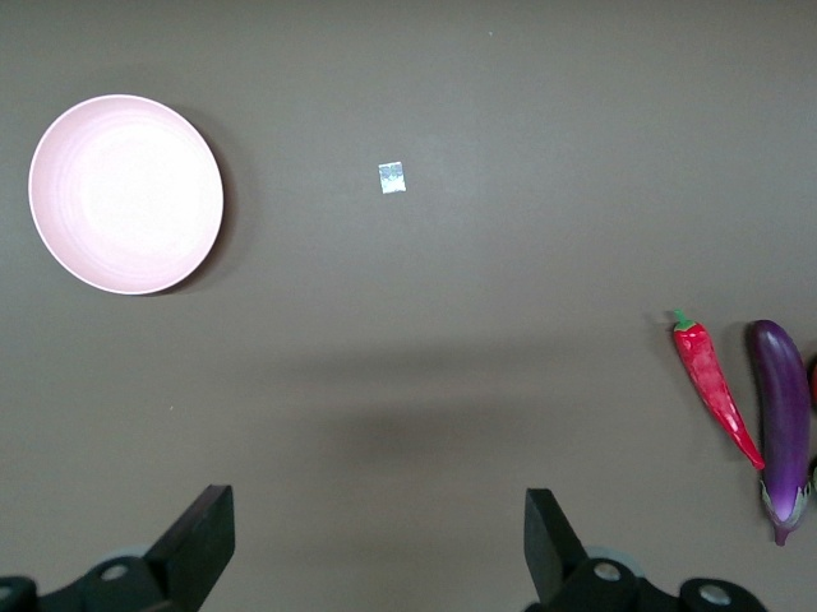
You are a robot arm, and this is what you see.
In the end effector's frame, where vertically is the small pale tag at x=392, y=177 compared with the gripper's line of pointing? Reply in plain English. That's 17.0 cm up, gripper frame.
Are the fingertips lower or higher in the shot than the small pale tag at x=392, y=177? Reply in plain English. The fingertips are lower in the shot.
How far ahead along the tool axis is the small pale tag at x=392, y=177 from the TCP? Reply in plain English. 36.7 cm ahead.
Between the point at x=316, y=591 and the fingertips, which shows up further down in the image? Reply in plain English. In the image, the point at x=316, y=591 appears further down.
